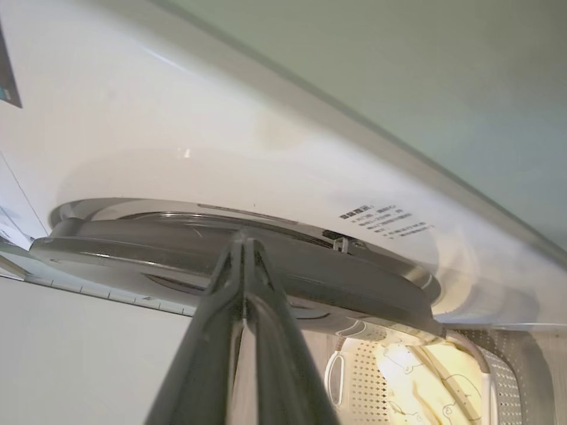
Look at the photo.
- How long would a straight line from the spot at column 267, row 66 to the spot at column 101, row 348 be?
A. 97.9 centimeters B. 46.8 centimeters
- A
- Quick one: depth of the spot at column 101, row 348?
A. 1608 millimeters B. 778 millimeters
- B
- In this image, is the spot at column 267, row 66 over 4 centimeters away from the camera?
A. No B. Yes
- B
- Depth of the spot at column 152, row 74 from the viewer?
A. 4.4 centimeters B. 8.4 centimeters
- B
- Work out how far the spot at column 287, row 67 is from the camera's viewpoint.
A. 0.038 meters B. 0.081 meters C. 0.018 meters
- B
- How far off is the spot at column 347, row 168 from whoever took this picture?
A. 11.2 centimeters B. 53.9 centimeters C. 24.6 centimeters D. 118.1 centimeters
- A
